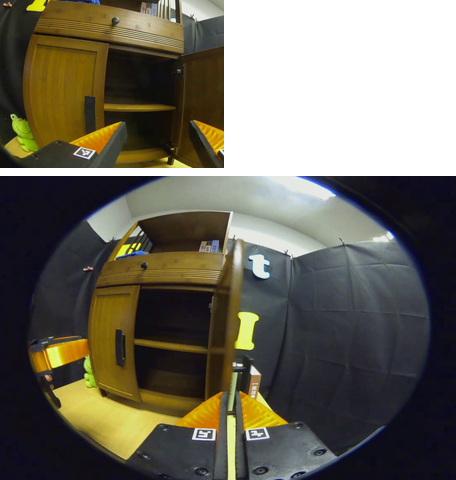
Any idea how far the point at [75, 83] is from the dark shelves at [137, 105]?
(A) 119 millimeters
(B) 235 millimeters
(B) 235 millimeters
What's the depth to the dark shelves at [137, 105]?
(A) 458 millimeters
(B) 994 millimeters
(A) 458 millimeters
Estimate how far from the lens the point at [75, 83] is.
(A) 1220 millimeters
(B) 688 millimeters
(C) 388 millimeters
(C) 388 millimeters
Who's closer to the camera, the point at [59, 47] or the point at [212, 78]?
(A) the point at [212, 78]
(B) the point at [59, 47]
(A) the point at [212, 78]
